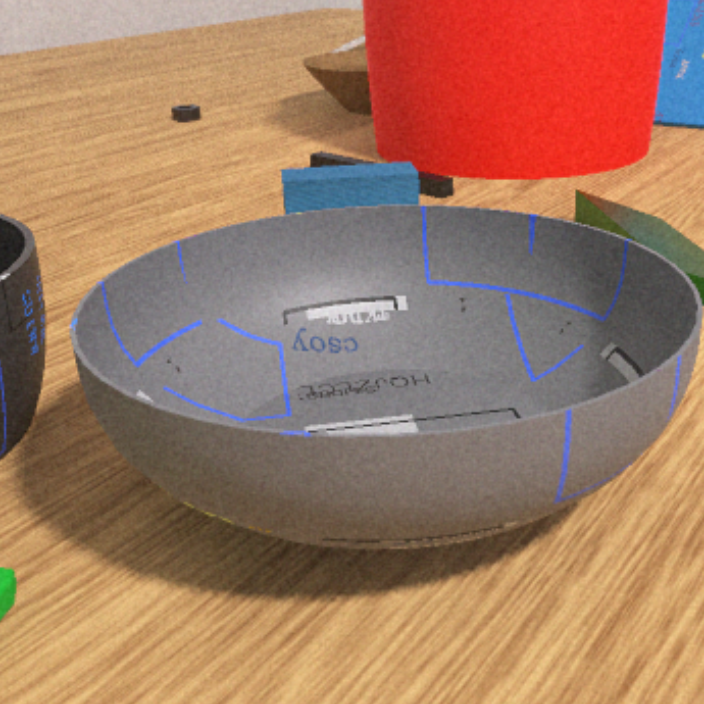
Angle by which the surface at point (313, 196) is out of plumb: 0 deg
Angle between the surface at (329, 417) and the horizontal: 0 deg
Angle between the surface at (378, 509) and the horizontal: 71 deg
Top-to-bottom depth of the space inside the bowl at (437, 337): 5 centimeters
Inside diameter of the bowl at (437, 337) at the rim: 17 centimeters
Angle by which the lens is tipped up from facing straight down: 66 deg
